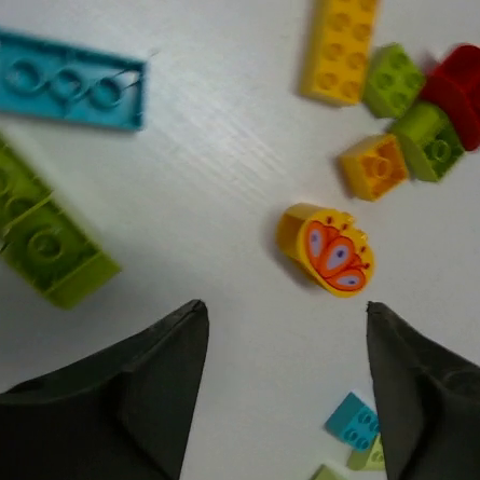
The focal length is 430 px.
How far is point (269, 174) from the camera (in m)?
0.258
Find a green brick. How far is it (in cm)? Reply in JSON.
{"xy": [394, 83], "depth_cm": 26.0}
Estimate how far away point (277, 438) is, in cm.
31.1
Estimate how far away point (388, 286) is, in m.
0.324
